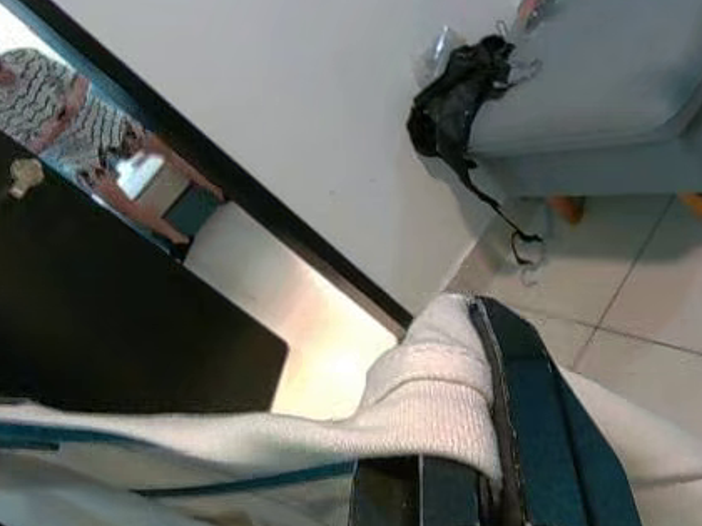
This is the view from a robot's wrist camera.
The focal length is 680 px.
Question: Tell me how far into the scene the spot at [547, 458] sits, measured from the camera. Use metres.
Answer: Close to 0.071 metres.

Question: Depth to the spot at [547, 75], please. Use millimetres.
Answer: The camera is 1084 millimetres from the spot at [547, 75].

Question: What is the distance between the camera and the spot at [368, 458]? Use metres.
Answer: 0.076 metres.

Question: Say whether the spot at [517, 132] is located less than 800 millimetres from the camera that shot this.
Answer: No.

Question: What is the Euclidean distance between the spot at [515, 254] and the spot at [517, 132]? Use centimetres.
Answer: 36.0 centimetres or so.

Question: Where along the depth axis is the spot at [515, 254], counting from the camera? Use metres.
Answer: Approximately 1.372 metres.

